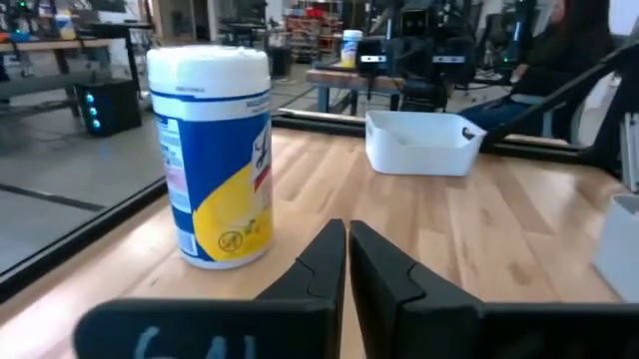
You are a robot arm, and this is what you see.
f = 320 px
Which of the surface at <115, 234> and the surface at <379, 284> is at the greater distance from the camera?
Answer: surface at <115, 234>
Which lies at a shorter distance from the camera: the surface at <40, 164> or the surface at <552, 227>?
Answer: surface at <552, 227>
what is distance of the surface at <76, 157> to the camera
[m] Just the number.
Answer: 3.06
Give me the range from the camera to the surface at <16, 189>. [m] Just the number.
Answer: 2.45
